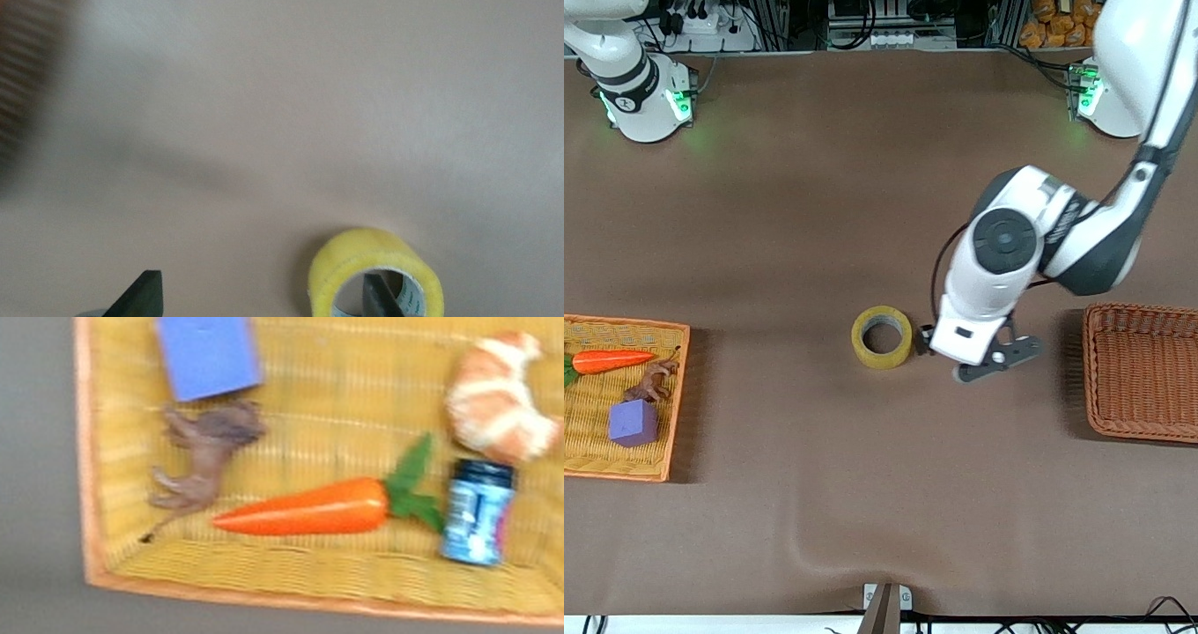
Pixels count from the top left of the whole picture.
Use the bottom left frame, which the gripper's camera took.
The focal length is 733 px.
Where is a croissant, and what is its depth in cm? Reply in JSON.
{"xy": [504, 396], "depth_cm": 54.8}
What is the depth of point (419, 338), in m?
0.581
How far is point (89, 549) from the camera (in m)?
0.552
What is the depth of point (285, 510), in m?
0.583
